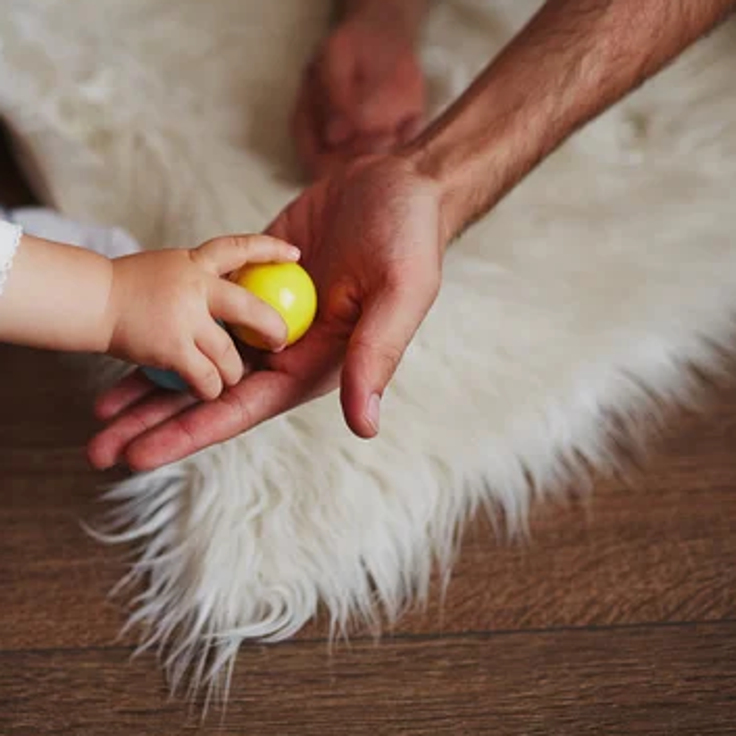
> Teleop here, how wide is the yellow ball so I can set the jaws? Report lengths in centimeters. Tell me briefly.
Best guess: 3.8 centimetres.
